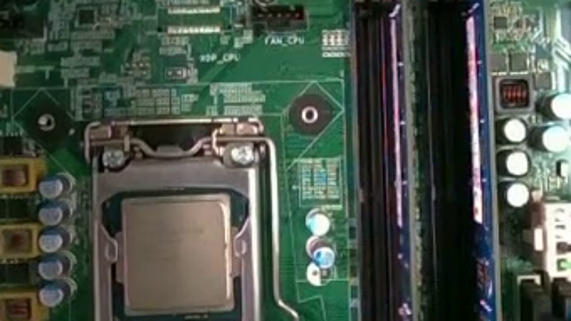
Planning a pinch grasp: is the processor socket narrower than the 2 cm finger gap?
no
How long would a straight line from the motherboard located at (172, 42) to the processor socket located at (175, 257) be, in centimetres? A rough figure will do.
distance from the motherboard to the processor socket is roughly 6 cm
